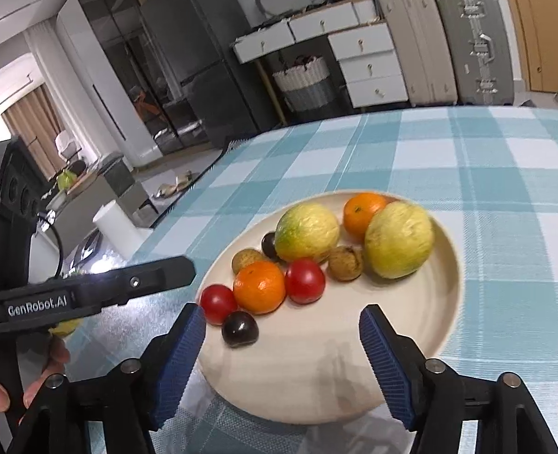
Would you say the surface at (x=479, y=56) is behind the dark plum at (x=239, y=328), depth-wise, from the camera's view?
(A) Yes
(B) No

(A)

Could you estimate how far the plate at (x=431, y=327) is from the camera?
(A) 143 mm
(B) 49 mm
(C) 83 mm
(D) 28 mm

(A)

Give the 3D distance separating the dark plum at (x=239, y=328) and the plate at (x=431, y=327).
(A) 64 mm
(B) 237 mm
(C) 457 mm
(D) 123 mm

(D)

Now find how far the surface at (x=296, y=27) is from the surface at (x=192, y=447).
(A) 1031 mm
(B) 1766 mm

(B)

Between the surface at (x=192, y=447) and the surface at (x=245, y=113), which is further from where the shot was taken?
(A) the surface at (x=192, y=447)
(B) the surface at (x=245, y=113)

(B)

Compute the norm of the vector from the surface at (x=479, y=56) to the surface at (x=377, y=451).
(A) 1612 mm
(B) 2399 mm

(A)

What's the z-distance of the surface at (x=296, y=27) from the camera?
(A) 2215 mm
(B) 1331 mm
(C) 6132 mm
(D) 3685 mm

(B)

